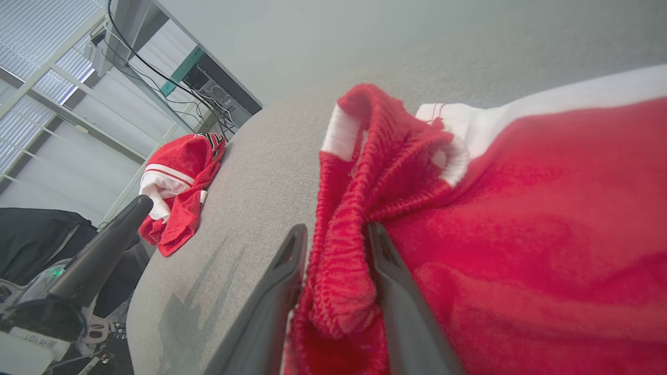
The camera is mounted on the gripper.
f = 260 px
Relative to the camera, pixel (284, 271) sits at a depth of 8.7 centimetres.
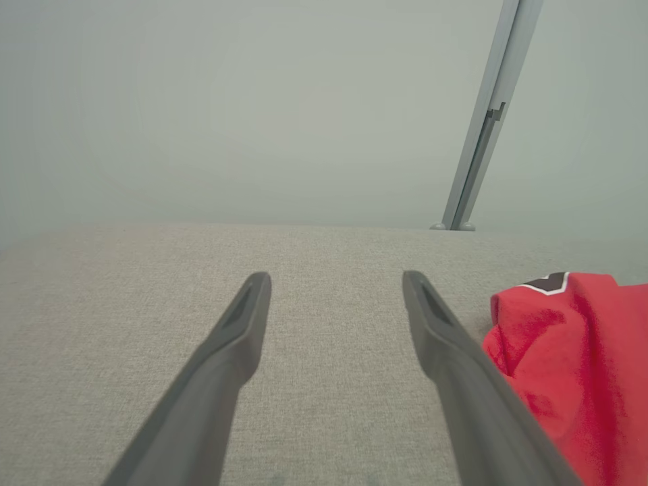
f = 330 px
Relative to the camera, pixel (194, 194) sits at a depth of 66.9 centimetres.
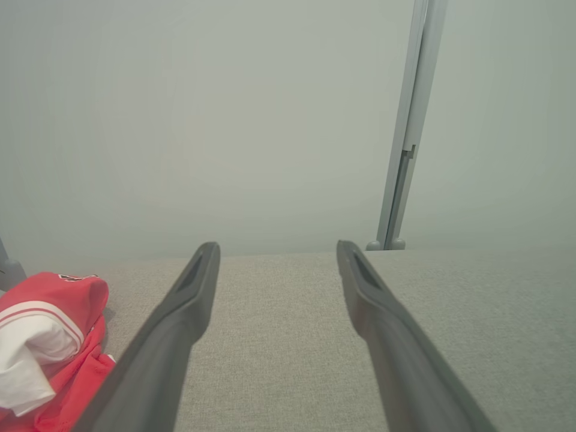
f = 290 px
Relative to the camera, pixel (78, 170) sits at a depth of 65.0 centimetres.
